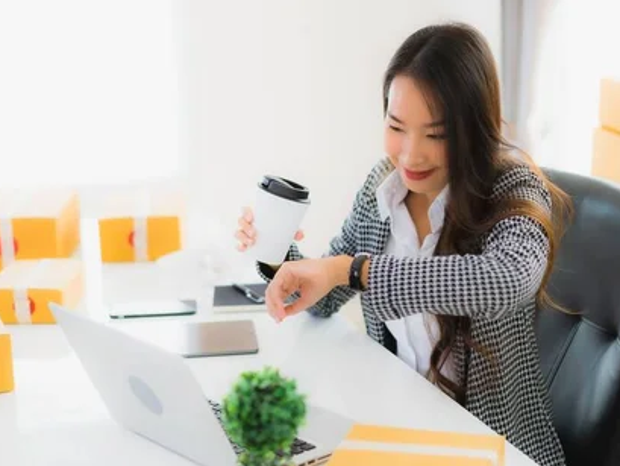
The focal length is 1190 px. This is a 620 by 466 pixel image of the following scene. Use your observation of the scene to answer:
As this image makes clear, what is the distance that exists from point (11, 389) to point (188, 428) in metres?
0.46

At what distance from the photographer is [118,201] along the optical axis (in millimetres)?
2557

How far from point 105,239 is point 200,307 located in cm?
42

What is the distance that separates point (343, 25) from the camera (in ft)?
10.7

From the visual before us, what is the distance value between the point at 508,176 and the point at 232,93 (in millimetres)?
1617

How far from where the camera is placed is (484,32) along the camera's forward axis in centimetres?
318

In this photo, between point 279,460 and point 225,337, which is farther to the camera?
point 225,337

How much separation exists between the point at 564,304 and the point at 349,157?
1.65m

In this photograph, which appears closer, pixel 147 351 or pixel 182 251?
pixel 147 351

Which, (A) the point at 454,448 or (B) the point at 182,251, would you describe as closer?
(A) the point at 454,448

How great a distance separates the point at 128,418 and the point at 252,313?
57 cm

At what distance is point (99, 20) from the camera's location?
3.16 m

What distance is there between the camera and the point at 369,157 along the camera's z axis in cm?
337

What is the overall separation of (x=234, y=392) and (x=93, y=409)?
499mm

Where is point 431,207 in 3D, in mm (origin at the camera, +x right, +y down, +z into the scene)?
(184, -39, 1799)

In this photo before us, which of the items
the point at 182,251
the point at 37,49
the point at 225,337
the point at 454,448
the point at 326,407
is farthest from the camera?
the point at 37,49

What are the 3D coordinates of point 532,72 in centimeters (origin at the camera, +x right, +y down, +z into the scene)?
(56, -41, 300)

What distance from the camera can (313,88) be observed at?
3285 mm

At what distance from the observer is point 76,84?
3.18 metres

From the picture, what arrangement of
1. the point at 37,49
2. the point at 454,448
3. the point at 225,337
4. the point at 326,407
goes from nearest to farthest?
1. the point at 454,448
2. the point at 326,407
3. the point at 225,337
4. the point at 37,49

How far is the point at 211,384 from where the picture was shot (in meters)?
1.71

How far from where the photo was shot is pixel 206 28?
3182mm

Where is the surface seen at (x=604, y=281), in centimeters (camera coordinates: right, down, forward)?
(41, 7, 167)
